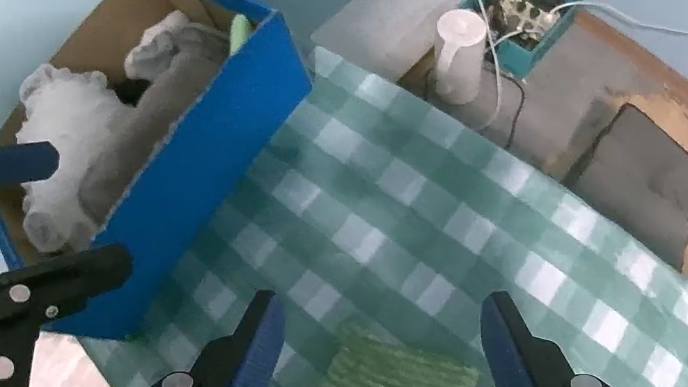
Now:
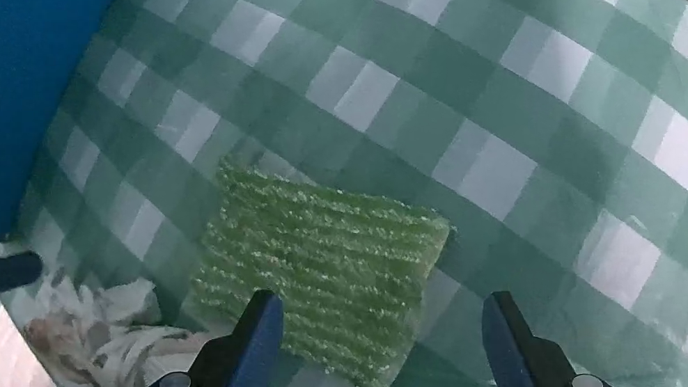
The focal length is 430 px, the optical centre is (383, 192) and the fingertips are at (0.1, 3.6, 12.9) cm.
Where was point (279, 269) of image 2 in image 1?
out of view
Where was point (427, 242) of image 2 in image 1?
[466, 380]
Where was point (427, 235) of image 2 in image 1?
[467, 377]
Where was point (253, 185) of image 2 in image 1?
[369, 343]
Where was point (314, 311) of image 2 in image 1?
out of view
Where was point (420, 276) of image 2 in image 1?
out of view
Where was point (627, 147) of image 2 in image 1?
[579, 330]
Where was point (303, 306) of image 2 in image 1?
out of view
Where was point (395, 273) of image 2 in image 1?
out of view
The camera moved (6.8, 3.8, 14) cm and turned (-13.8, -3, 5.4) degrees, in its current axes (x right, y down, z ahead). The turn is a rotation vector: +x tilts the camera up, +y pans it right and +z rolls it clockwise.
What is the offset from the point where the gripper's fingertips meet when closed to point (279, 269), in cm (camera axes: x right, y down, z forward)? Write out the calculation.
In image 1: out of view, so can't triangulate
Depth ≈ 17.1 cm
Right of the camera ≈ -4.3 cm
Down from the camera ≈ 3.2 cm
Offset = (right, down, depth) - fingertips = (-4.3, 3.2, 17.1) - (0.1, 3.6, 12.9) = (-4.4, -0.4, 4.2) cm
Is that point where the fingertips would close? no
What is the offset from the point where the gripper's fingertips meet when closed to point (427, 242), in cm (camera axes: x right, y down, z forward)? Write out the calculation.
In image 1: (466, 380)
Lens distortion: too large to triangulate
Depth ≈ 16.1 cm
Right of the camera = (x - centre x) · depth / focal length = (427 - 383) · 16.1 / 430 = 1.6 cm
Down from the camera = (y - centre y) · depth / focal length = (242 - 192) · 16.1 / 430 = 1.9 cm
Offset = (right, down, depth) - fingertips = (1.6, 1.9, 16.1) - (0.1, 3.6, 12.9) = (1.5, -1.7, 3.2) cm
Is that point where the fingertips would close? no
